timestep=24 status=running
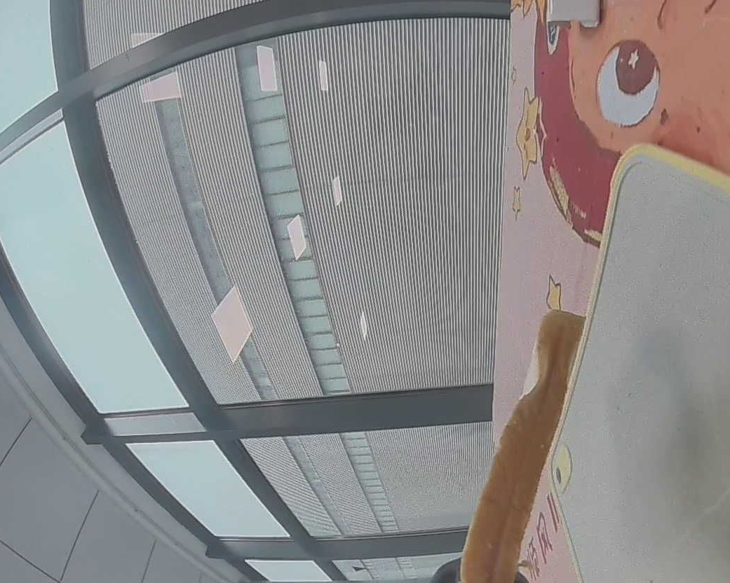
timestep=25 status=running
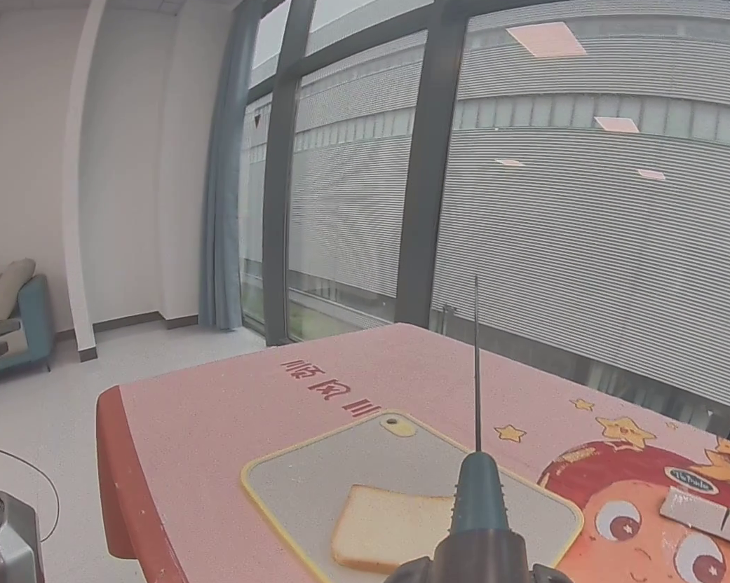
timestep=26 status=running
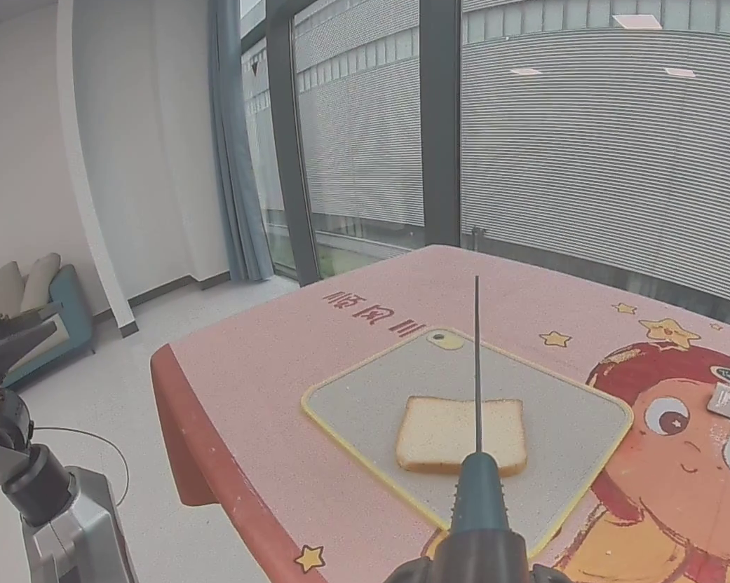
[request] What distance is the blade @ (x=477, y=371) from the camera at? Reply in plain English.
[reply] About 0.3 metres from the camera.
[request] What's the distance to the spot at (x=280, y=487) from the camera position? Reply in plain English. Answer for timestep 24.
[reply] Somewhere near 2.1 metres.
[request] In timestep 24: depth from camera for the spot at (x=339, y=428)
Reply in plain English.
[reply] 1.6 metres from the camera.
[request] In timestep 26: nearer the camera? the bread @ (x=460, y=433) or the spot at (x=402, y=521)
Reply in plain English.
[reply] The nearer one is the spot at (x=402, y=521).
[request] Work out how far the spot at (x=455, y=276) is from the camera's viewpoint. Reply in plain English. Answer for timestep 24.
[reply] Close to 1.3 metres.
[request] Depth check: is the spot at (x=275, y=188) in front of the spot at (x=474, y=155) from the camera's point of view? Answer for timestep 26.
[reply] no
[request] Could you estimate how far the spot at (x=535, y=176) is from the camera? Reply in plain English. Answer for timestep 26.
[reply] 1.3 metres or so.
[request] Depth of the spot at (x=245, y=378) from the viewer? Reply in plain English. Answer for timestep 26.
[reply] It's 0.4 metres away.
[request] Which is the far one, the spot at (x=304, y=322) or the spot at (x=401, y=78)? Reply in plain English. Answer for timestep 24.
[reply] The spot at (x=304, y=322) sits farther back.
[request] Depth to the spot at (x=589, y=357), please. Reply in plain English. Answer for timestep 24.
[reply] It's 0.2 metres away.
